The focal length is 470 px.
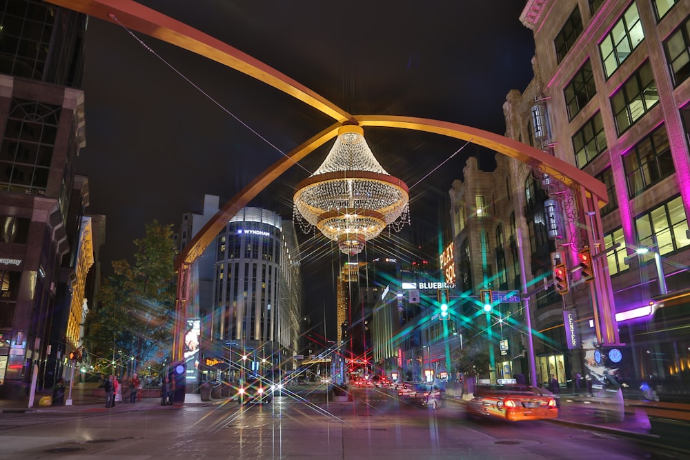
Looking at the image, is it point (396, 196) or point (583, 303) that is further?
point (583, 303)

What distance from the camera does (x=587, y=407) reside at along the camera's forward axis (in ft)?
79.6

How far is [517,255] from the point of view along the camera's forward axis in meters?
48.0

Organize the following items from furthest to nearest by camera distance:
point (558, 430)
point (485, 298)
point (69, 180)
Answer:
point (69, 180) → point (485, 298) → point (558, 430)

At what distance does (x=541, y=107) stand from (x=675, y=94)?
13.8 metres

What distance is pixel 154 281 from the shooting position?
4088 cm

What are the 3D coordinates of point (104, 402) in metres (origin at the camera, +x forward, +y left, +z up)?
(34.69, 17.75, -12.73)

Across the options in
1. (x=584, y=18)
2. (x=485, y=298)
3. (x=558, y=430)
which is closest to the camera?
(x=558, y=430)

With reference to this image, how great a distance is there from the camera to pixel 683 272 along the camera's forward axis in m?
22.5

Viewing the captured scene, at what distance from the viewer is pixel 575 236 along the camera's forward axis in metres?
22.1

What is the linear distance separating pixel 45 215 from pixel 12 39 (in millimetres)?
16898

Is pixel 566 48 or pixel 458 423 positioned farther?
pixel 566 48

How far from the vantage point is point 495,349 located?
5534cm

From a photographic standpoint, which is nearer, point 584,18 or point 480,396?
point 480,396

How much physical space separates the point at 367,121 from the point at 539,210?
25.5 metres

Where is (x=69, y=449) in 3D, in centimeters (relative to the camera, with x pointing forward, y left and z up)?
(1166, 684, -545)

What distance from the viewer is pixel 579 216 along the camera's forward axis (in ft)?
64.5

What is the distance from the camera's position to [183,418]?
21.2m

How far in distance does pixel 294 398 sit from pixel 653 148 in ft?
107

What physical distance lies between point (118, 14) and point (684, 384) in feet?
96.6

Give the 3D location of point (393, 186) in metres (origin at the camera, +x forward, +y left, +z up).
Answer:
(19.39, -2.01, 1.79)

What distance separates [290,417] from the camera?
2142cm

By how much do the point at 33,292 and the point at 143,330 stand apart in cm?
911
